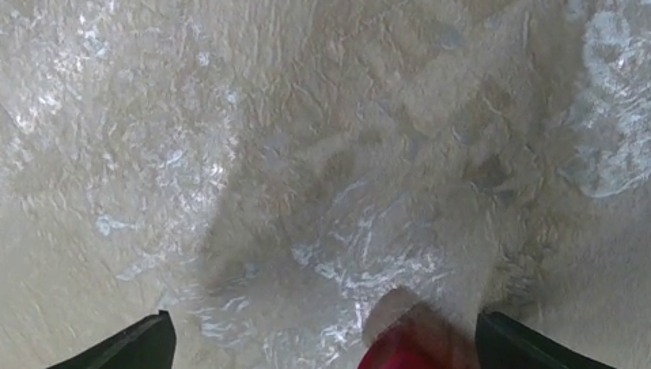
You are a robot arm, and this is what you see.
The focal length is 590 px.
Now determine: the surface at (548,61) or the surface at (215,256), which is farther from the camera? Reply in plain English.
That's the surface at (215,256).

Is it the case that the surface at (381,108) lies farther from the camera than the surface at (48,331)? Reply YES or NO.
NO

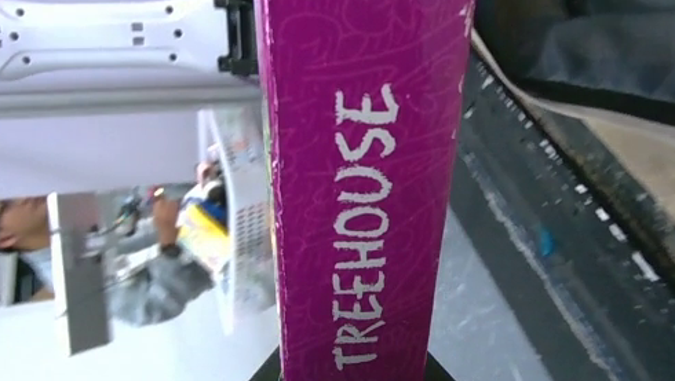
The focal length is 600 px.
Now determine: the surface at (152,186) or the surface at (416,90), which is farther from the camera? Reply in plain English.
That's the surface at (152,186).

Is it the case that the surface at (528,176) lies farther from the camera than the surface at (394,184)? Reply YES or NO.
YES

